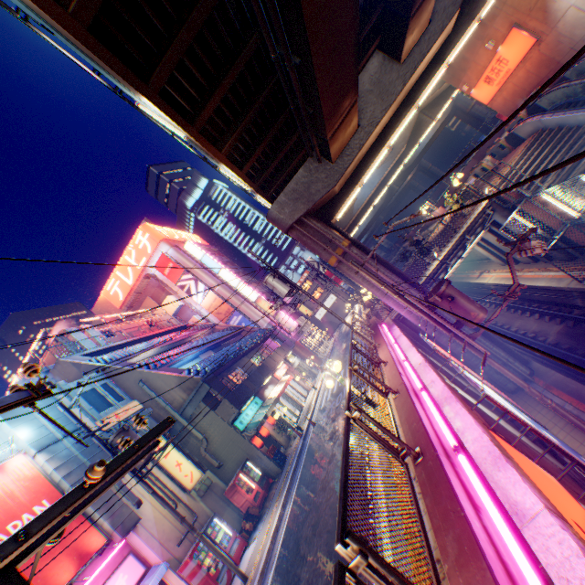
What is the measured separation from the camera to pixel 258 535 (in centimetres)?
1312

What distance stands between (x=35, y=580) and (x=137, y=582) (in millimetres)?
3633

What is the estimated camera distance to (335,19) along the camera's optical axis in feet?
24.6

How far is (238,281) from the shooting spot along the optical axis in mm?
42344

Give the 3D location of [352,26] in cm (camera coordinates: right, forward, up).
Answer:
(172, 841, 763)

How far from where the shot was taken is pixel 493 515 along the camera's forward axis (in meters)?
3.15

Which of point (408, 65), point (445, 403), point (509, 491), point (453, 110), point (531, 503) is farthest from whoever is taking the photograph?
point (453, 110)

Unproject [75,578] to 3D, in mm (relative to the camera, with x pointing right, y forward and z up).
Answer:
(-7613, 10258, -10017)

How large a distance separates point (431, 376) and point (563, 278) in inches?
593

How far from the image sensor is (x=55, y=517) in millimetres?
1834

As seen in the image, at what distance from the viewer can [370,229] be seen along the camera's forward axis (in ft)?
243

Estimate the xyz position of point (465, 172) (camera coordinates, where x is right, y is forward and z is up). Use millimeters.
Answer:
(18321, 30938, 12713)

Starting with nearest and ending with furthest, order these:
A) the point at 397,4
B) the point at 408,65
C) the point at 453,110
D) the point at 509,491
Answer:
the point at 509,491 → the point at 397,4 → the point at 408,65 → the point at 453,110

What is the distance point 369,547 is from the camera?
2340mm

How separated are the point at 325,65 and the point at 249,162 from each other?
4.09 meters

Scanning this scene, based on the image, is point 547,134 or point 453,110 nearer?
point 547,134

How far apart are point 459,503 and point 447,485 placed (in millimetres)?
326

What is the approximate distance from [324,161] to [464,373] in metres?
11.7

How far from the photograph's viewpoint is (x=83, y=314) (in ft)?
218

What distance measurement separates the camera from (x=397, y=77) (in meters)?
14.0

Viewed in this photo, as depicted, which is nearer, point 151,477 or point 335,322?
point 151,477

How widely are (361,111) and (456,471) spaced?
15.4 metres
